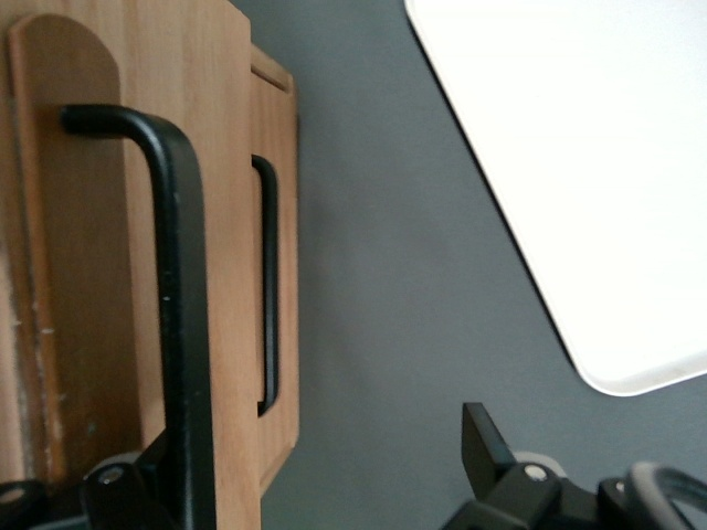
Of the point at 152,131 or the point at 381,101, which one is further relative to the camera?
the point at 381,101

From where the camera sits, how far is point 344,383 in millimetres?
416

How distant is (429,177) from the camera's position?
365 millimetres

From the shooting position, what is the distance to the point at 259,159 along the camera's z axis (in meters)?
0.259

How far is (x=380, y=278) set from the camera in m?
0.390

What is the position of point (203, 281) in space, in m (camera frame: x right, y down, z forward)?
(-0.042, 0.004, 0.117)

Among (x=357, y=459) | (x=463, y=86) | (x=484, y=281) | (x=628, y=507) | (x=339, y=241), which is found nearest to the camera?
(x=628, y=507)

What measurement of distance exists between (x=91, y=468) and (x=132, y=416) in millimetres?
19

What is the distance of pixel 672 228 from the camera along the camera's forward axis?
1.078ft

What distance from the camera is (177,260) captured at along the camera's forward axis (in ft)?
0.349

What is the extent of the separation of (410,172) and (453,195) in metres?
0.042

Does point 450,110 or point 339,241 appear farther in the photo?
point 339,241

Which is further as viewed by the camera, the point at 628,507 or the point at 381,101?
the point at 381,101

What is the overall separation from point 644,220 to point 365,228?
0.226 metres

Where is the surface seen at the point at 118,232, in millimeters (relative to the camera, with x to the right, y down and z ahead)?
(-77, -11, 135)

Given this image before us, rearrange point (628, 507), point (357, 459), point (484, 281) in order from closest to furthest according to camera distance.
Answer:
point (628, 507) → point (484, 281) → point (357, 459)

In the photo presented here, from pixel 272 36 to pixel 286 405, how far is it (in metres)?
0.334

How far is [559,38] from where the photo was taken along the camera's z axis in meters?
0.325

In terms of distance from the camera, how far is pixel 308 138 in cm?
38.5

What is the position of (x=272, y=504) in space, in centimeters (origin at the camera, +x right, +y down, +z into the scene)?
(-9.3, 25.8, 45.7)

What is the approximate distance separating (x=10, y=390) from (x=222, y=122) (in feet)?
0.412

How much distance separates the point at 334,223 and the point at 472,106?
15.4 centimetres

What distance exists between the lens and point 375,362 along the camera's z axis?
405mm
